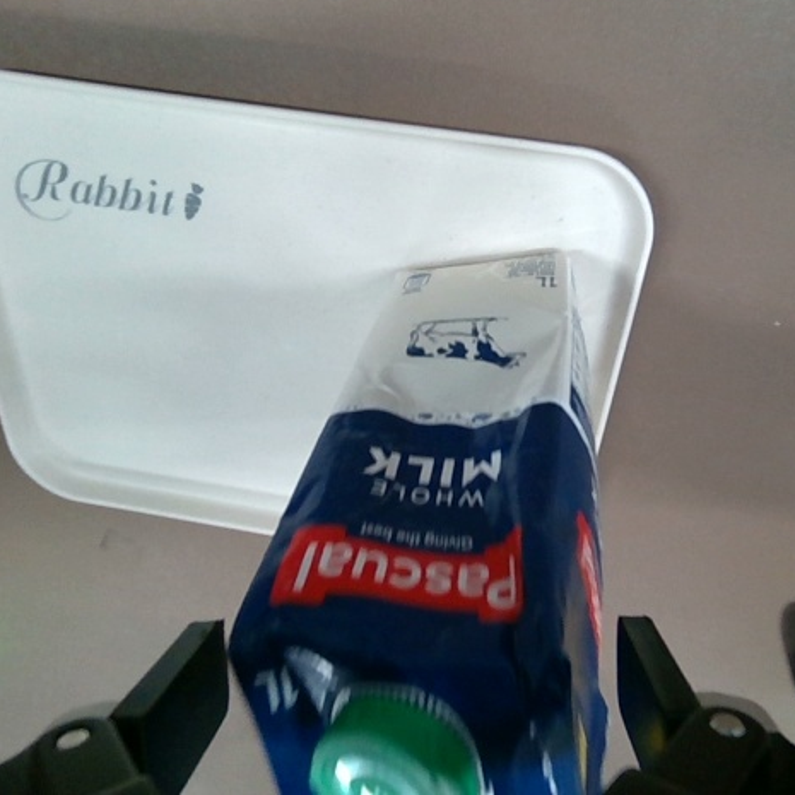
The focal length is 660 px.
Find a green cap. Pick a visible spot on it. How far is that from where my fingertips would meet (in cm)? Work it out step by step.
Where the fingertips would meet: at (421, 628), depth ≈ 16.4 cm
Green cap: at (383, 747), depth ≈ 11.4 cm
Forward = object depth − fingertip depth = 11.4 − 16.4 = -5.0 cm
Right of the fingertips ≈ -0.3 cm
Down from the fingertips ≈ 0.3 cm
Total distance = √(forward² + right² + down²) = √((-5.0)² + (-0.3)² + 0.3²) = 5.0 cm
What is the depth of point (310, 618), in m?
0.128
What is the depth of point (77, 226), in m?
0.303
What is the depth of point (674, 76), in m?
0.245
